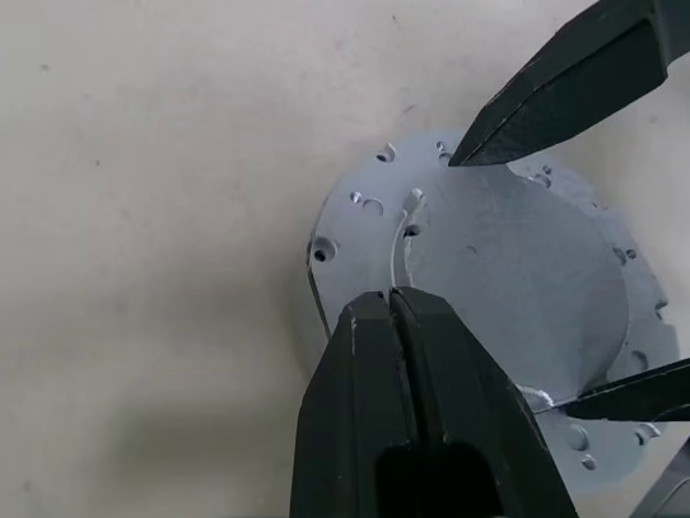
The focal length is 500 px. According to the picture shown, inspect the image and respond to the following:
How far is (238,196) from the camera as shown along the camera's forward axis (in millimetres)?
147

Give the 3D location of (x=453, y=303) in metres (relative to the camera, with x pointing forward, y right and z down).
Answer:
(0.111, 0.024, 0.010)

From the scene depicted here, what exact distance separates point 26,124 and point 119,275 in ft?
0.172

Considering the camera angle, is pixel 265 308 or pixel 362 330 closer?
pixel 362 330

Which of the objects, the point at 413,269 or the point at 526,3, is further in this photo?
the point at 526,3

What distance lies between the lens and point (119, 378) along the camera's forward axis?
0.388ft

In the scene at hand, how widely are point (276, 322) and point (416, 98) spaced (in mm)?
100

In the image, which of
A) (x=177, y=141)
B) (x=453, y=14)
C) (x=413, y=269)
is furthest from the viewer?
(x=453, y=14)

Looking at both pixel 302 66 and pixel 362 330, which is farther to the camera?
pixel 302 66

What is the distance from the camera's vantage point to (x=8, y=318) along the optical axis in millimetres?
116

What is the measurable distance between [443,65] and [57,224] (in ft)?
0.480

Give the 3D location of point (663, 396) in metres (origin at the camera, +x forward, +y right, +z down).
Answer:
(0.097, 0.061, 0.026)

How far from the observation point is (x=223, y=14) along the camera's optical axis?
172 millimetres

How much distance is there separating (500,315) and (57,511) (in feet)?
0.345

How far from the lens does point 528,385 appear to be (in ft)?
0.351

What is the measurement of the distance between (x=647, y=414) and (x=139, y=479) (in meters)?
0.108

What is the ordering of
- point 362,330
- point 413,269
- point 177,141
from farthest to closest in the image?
1. point 177,141
2. point 413,269
3. point 362,330

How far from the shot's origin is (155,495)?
112 millimetres

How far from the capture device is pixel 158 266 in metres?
0.131

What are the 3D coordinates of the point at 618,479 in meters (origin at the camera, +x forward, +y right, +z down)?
(0.108, 0.058, 0.047)

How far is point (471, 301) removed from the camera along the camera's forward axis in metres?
0.112

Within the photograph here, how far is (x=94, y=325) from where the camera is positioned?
0.398 feet

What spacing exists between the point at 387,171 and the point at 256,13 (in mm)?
94
